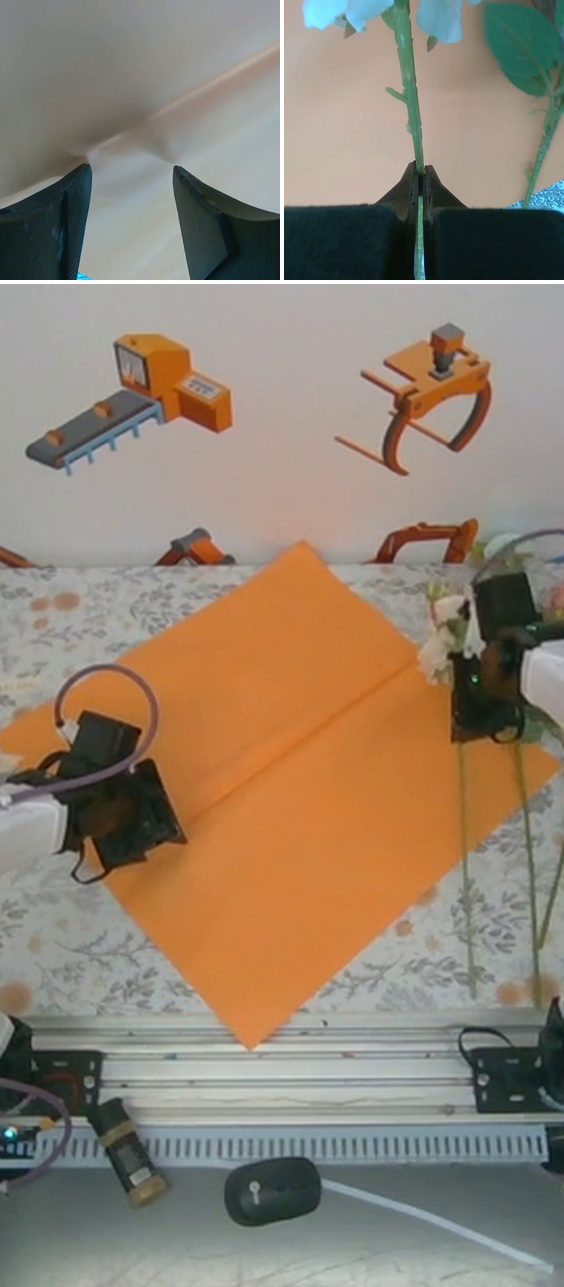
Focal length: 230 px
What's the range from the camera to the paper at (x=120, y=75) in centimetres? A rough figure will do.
13 centimeters

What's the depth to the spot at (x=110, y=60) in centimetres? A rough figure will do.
13 centimeters

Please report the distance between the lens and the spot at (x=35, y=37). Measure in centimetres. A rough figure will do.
11 centimeters

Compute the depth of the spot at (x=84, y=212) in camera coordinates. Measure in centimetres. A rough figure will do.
13 centimeters

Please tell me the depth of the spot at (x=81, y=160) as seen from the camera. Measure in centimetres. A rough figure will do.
15 centimeters

